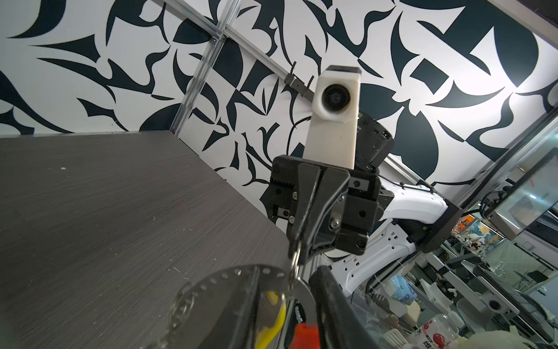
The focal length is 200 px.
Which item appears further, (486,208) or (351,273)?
(486,208)

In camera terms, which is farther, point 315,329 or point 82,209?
point 82,209

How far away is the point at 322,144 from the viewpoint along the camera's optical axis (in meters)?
0.181

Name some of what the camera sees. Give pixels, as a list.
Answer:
- small silver ring (294,263)

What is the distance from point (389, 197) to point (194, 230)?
18.67 inches

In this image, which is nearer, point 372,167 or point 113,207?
point 372,167

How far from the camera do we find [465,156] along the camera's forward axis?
633mm

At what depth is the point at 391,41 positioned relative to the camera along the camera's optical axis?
2.058 ft

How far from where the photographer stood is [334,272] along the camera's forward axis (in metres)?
0.461

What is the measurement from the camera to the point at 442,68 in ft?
1.994

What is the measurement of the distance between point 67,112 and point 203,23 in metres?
0.448

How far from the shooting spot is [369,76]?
0.659 m

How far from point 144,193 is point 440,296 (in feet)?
4.840

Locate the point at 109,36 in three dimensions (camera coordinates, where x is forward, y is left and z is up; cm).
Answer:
(48.6, 44.3, 30.4)

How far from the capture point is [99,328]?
0.290m

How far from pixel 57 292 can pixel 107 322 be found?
0.274 ft

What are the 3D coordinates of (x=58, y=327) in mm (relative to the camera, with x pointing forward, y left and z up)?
(268, 313, -206)

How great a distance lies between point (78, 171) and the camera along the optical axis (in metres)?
0.449
